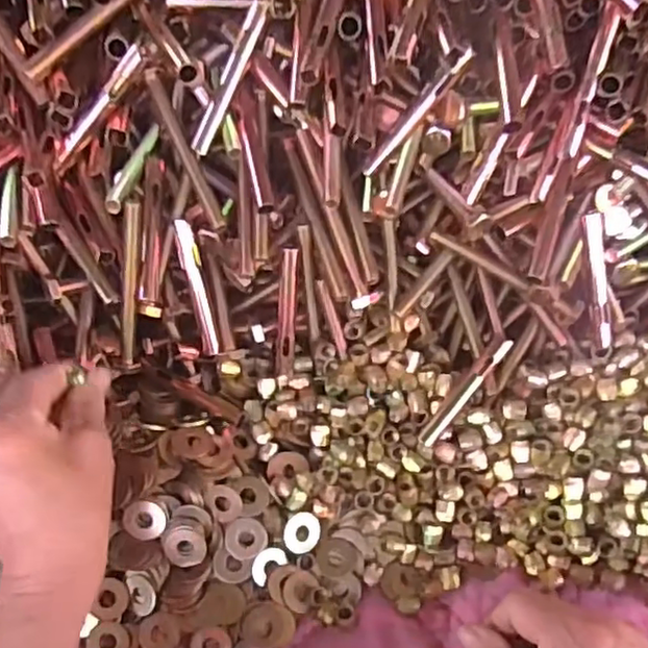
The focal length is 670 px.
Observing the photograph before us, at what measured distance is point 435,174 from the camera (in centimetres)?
43.4

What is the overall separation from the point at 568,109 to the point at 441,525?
0.254 metres

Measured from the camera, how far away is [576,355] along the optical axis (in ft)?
1.439

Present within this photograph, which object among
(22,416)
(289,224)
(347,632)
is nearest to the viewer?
(22,416)

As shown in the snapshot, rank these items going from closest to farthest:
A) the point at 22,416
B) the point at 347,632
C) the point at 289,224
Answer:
1. the point at 22,416
2. the point at 347,632
3. the point at 289,224

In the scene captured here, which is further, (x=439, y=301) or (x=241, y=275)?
(x=439, y=301)

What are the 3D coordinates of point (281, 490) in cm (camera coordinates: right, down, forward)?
(-2.6, 10.5, 40.0)

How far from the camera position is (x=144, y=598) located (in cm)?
38.1

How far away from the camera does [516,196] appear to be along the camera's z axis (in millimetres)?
433

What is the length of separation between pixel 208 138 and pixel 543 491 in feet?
0.938

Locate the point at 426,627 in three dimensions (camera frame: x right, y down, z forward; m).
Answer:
(0.063, 0.187, 0.381)

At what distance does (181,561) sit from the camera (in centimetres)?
38.1

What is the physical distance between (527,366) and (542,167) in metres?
0.120

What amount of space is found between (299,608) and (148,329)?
210mm

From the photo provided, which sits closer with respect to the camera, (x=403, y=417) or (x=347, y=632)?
(x=347, y=632)

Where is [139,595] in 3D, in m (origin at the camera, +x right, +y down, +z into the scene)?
(-0.112, 0.166, 0.380)

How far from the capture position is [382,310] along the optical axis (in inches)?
17.13

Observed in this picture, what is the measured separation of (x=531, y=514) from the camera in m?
0.394

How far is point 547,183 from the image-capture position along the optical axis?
16.81 inches

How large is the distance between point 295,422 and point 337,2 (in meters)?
0.237

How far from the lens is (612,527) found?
15.14 inches

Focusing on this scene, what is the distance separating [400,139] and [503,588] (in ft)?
0.884

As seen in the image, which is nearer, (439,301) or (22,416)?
(22,416)
